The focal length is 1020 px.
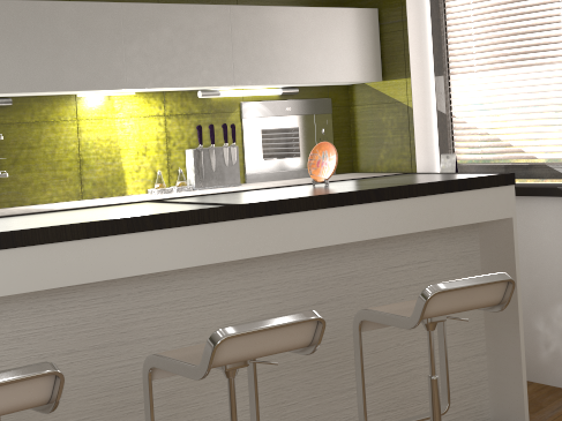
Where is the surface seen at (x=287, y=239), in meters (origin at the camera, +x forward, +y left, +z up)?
(3.79, -0.03, -0.10)

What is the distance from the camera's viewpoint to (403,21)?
19.2ft

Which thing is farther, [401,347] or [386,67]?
[386,67]

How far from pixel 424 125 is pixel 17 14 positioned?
96.0 inches

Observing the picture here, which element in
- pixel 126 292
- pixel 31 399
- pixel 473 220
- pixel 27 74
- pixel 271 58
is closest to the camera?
pixel 31 399

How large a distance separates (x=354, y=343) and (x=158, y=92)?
2.30 m

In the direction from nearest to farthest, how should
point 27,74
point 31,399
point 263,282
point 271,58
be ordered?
point 31,399, point 263,282, point 27,74, point 271,58

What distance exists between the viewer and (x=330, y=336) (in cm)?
419

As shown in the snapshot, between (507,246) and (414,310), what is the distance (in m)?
1.31

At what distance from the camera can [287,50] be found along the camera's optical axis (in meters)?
5.61

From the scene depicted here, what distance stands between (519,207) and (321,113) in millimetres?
1420

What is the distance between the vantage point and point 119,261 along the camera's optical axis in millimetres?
3379

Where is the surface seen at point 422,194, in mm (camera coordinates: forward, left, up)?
(4183, -579, 67)

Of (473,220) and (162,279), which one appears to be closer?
(162,279)

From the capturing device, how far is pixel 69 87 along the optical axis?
4842 mm

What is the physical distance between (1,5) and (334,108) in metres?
2.30

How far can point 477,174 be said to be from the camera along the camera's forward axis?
4.60 meters

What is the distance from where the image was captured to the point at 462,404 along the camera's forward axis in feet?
15.3

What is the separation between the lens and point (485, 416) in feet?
15.5

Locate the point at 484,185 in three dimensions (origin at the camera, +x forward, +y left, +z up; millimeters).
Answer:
(4397, -871, 110)

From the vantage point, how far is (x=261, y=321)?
2.94 metres

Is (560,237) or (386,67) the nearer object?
(560,237)

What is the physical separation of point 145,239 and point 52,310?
0.40 meters
